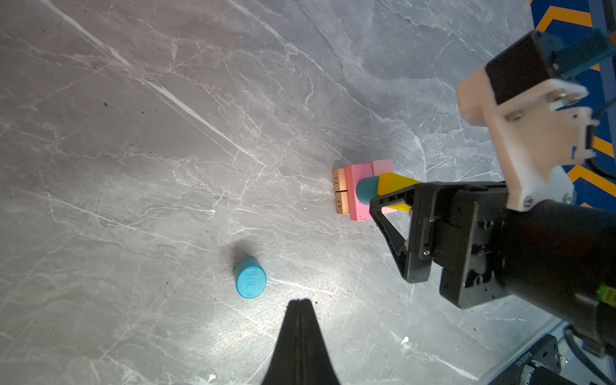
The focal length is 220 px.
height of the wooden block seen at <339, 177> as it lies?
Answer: 1.6 cm
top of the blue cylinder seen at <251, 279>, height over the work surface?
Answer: 3.0 cm
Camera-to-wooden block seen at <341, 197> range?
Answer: 25.5 cm
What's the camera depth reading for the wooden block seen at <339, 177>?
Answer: 25.5 cm
